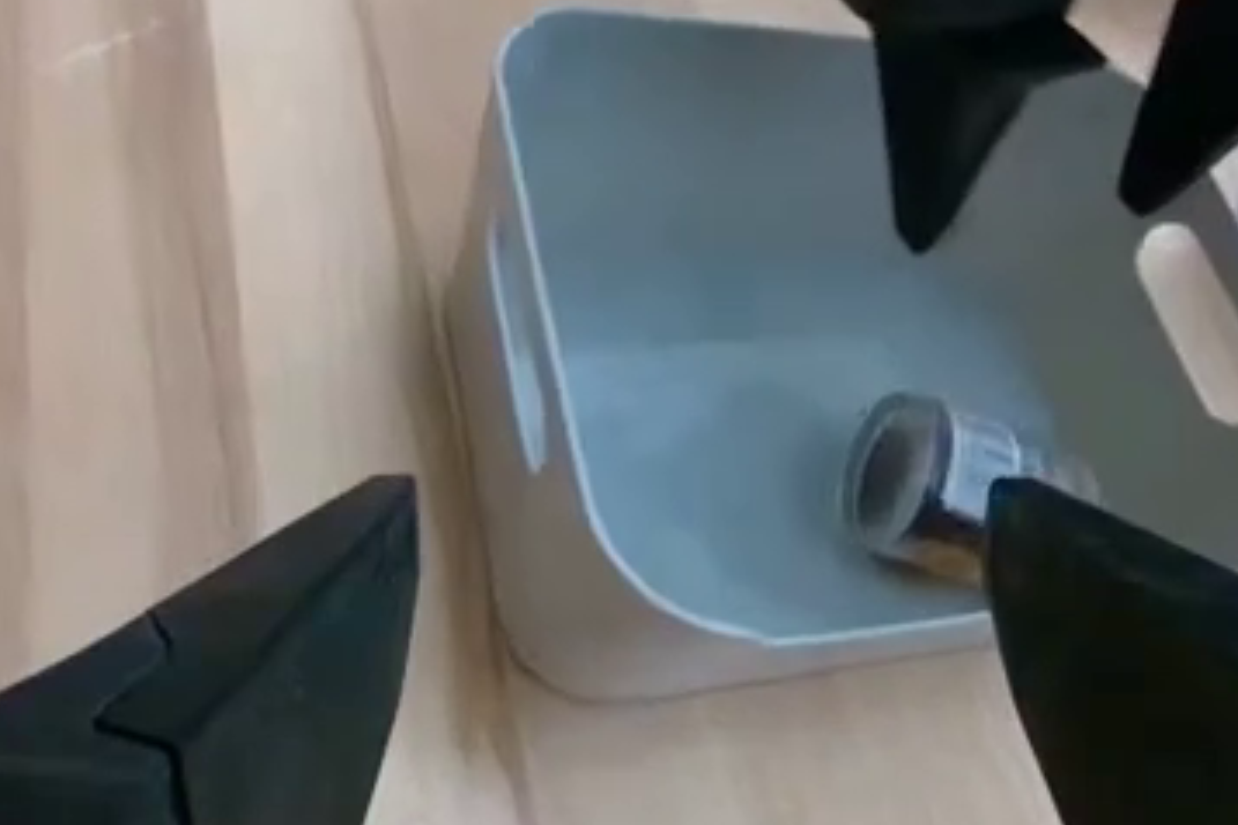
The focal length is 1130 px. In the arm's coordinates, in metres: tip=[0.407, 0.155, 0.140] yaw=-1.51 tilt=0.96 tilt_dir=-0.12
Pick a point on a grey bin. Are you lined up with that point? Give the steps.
Grey bin: at (702, 306)
Where the gripper would land if lowered straight down: (472, 800)
Gap right in the image ≈ 0.057 m
Gap up in the image ≈ 0.135 m
Image right, in the arm's axes = (cos(yaw), sin(yaw)) = (cos(-1.51), sin(-1.51)) = (0.061, -0.998)
Image up, in the arm's axes = (-sin(yaw), cos(yaw)) = (0.998, 0.061)
Move = gap right × image right + gap up × image up = 0.057 × (0.061, -0.998) + 0.135 × (0.998, 0.061) = (0.138, -0.049) m
Target = tip + move = (0.407, 0.155) + (0.138, -0.049) = (0.545, 0.106) m
Length of the move = √(0.138² + (-0.049)²) = 0.146 m
Lined up (within 0.02 m)? 0.146 ≥ 0.02, so no
